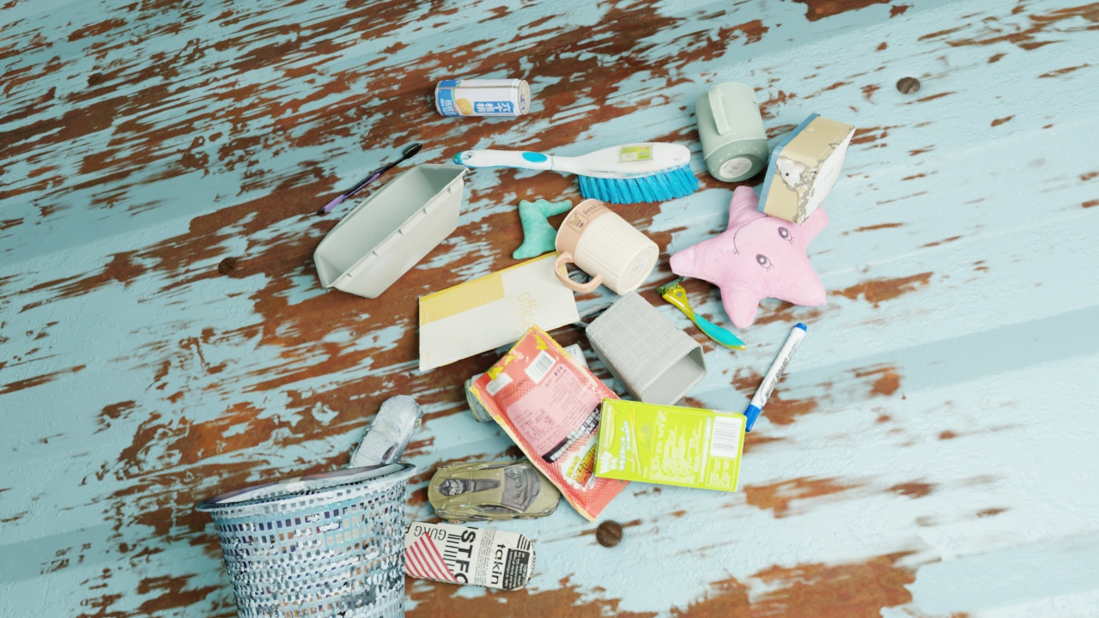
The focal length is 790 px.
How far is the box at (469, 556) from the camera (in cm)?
88.2
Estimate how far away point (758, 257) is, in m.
0.91
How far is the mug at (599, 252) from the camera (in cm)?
99.2
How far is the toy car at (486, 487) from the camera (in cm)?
91.4
